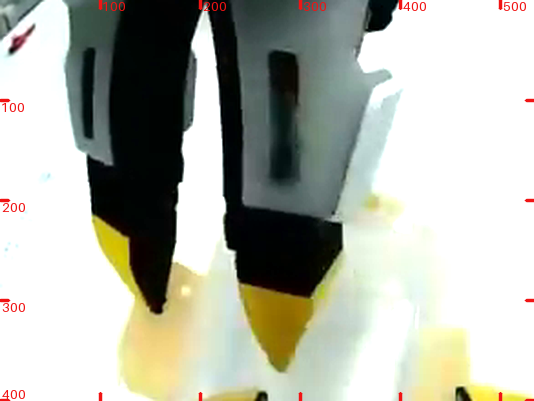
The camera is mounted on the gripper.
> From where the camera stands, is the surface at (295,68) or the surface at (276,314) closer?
The surface at (295,68) is nearer.
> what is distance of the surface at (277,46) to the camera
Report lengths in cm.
About 6.9 centimetres.
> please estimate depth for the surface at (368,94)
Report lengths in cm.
Roughly 6.9 centimetres from the viewpoint.
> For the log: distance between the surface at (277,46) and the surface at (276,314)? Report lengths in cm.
That's roughly 6.7 centimetres.
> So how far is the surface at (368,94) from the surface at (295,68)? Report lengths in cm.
Best guess: 1.5 centimetres.
